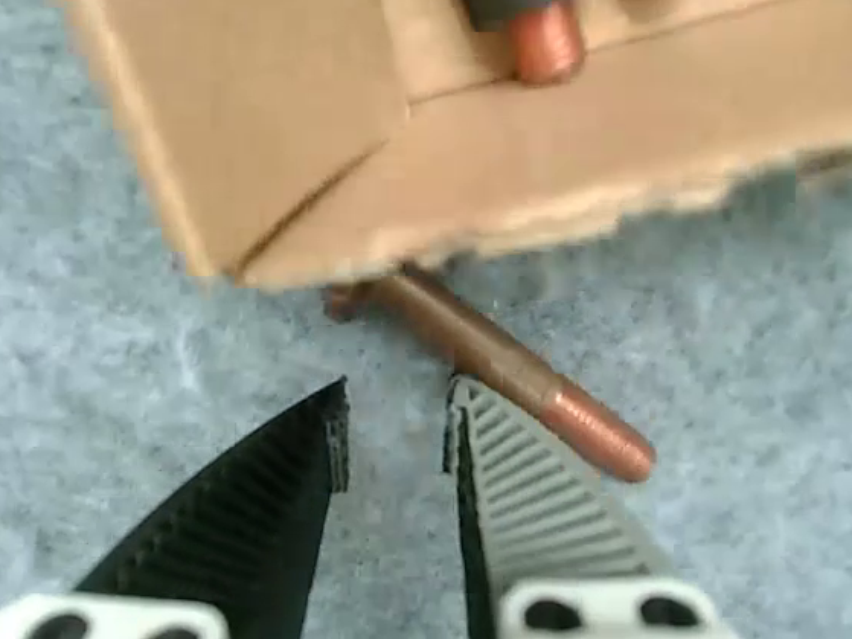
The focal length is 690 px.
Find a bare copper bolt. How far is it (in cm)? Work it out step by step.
Location: (483, 353)
Endpoints: (364, 282), (654, 453)
Span in pixels = √((654 - 364)² + (453 - 282)²) = 337 px
Actual span ≈ 6.2 cm
Distance from the camera = focal length × actual span / span in pixels = 690 × 6.2 / 337 = 12.7 cm
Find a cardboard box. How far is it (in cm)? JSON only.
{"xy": [322, 121], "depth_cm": 8.1}
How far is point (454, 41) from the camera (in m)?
0.10
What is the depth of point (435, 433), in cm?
13.3
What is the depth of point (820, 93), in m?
0.07
